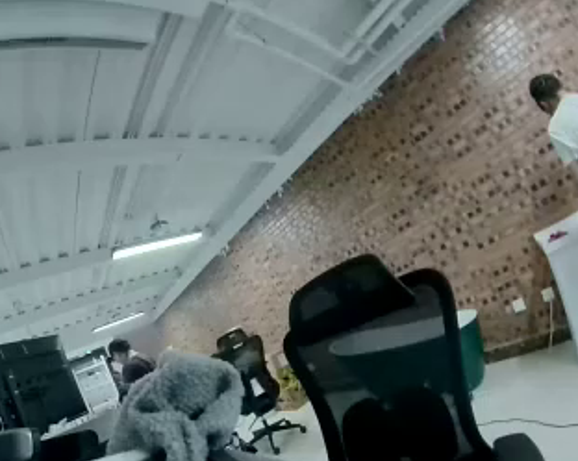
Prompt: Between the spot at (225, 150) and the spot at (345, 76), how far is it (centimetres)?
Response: 142.3 cm.

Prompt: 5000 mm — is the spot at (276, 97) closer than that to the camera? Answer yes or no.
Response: Yes.

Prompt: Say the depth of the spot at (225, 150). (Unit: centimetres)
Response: 299.9 cm.

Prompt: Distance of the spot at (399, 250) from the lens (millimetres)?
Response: 2915 mm.

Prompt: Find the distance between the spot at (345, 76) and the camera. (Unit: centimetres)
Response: 289.8 cm.

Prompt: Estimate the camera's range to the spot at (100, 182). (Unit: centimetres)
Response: 231.9 cm.

